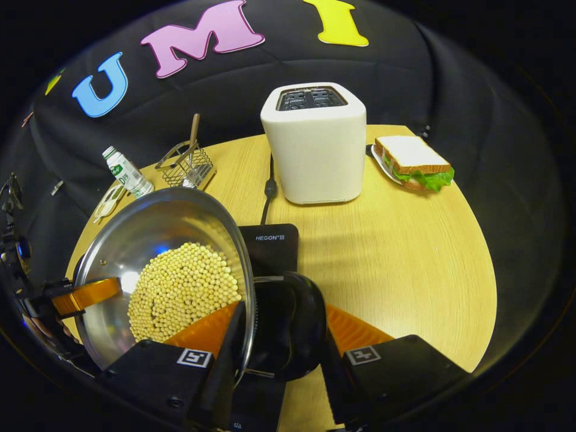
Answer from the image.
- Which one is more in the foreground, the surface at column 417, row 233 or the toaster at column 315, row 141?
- the toaster at column 315, row 141
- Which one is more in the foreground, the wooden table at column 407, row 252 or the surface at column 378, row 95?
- the wooden table at column 407, row 252
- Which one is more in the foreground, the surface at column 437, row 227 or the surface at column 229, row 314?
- the surface at column 229, row 314
